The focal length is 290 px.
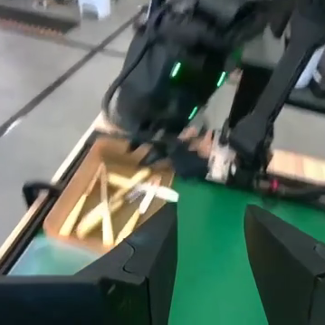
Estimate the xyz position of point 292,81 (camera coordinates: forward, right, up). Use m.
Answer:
(0.491, 0.224, 0.141)

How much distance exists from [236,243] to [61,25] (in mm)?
3672

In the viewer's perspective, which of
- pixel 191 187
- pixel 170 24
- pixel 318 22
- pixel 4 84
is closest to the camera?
pixel 170 24

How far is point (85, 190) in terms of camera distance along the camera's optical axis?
62.4cm

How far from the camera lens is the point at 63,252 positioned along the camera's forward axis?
0.506 m

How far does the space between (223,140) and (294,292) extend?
2.343ft

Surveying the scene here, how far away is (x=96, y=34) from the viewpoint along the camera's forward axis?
3416 millimetres

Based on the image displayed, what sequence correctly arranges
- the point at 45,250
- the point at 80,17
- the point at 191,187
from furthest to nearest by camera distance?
the point at 80,17
the point at 191,187
the point at 45,250

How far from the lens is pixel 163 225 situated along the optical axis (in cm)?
8.6

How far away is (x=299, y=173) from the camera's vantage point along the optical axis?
0.719 metres

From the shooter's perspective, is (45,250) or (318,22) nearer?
(318,22)

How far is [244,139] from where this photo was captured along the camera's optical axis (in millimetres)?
568

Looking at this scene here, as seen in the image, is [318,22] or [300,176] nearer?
[318,22]

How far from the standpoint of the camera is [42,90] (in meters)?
2.522

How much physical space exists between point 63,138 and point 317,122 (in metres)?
2.054

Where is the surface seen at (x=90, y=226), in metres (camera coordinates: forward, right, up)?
(0.566, -0.135, -0.120)

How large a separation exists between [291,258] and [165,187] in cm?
58.5

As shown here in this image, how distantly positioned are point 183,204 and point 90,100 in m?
2.015

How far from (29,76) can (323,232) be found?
270.7cm

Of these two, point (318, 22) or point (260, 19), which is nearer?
point (260, 19)

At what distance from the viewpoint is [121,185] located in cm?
64.2

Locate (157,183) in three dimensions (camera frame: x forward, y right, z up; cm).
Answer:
(65.9, -1.1, -4.7)

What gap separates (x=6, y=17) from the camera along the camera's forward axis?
3535 millimetres
